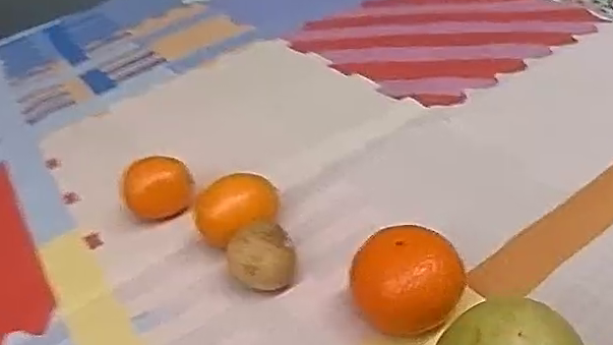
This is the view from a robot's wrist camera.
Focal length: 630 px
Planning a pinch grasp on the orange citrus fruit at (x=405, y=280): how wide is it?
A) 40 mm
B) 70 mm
A
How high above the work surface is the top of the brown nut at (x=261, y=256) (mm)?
25 mm
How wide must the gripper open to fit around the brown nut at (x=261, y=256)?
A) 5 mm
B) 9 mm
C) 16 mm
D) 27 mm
D
